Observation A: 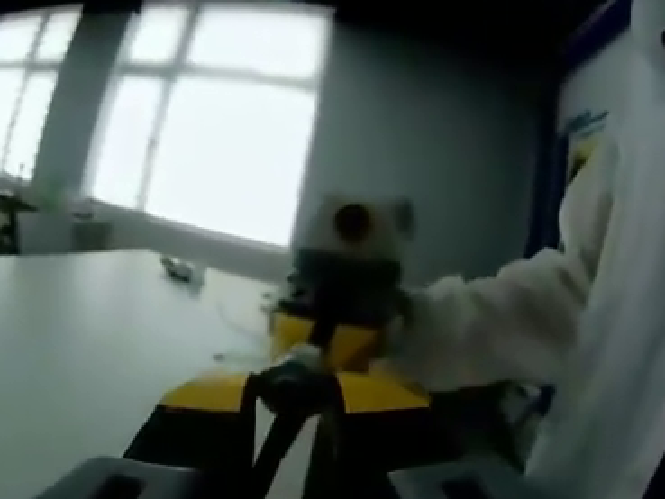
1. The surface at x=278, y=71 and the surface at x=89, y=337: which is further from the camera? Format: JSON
{"answer": "surface at x=278, y=71"}
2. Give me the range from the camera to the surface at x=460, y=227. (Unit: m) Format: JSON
{"answer_m": 2.4}
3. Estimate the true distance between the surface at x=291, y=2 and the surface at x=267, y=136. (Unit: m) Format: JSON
{"answer_m": 1.1}
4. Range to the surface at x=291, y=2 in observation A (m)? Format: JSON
{"answer_m": 2.4}
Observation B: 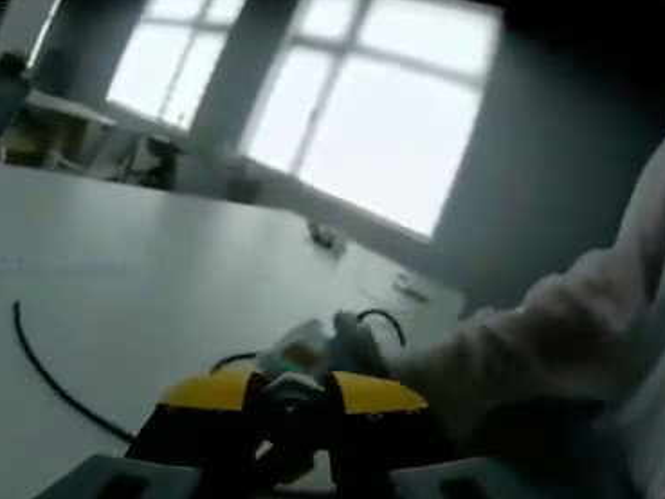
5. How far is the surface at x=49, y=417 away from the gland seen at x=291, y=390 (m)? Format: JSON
{"answer_m": 0.3}
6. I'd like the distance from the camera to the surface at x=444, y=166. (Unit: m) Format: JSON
{"answer_m": 2.4}
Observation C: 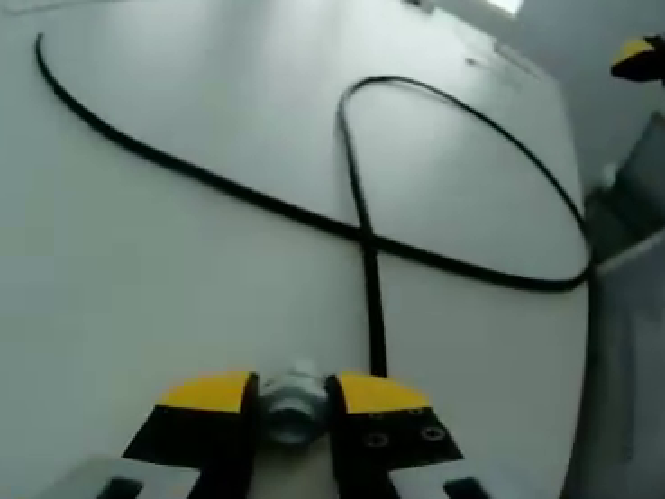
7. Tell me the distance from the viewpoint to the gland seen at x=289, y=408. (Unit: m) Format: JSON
{"answer_m": 0.1}
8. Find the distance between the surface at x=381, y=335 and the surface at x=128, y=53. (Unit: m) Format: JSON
{"answer_m": 0.3}
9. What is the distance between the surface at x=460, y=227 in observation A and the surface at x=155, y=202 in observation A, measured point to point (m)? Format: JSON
{"answer_m": 2.1}
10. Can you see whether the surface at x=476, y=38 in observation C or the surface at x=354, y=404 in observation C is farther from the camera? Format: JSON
{"answer": "surface at x=476, y=38 in observation C"}
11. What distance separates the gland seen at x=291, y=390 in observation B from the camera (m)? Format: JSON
{"answer_m": 0.1}
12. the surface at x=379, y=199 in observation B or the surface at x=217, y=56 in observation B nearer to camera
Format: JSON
{"answer": "surface at x=379, y=199 in observation B"}
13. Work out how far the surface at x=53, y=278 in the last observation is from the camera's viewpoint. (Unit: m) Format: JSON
{"answer_m": 0.1}
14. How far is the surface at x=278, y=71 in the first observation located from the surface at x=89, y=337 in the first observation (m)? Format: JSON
{"answer_m": 2.2}
